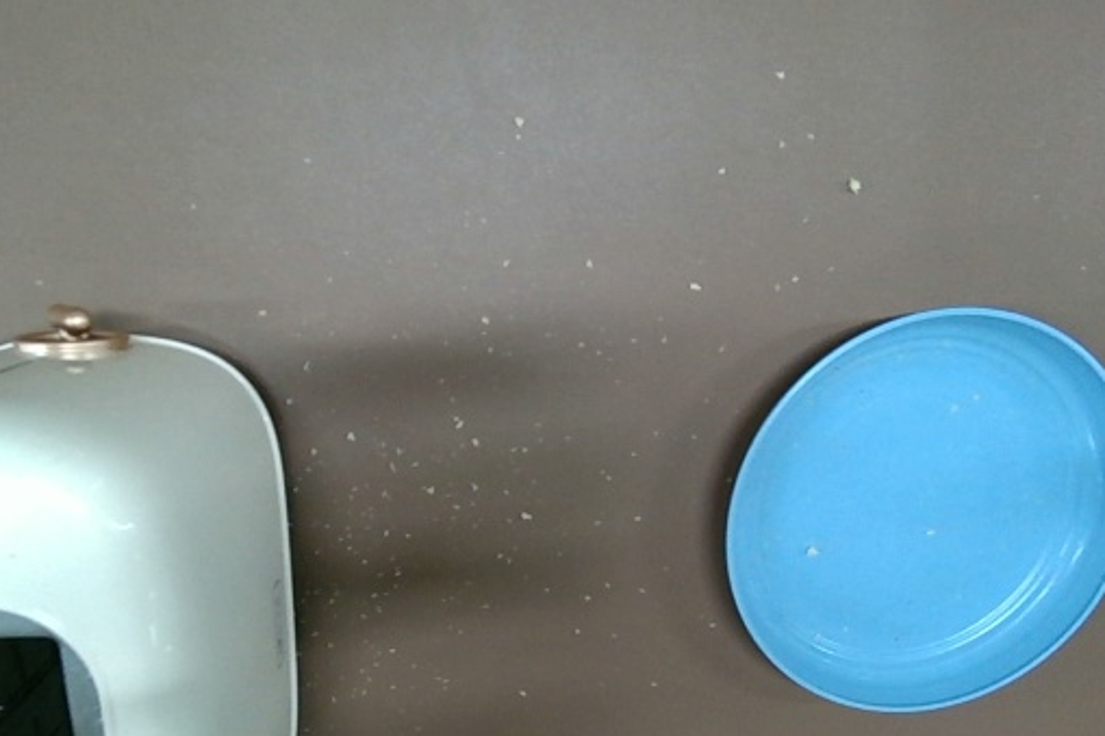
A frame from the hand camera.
[INFO] width of the blue plate in scene: 197 mm
[INFO] measured depth of the blue plate: 405 mm
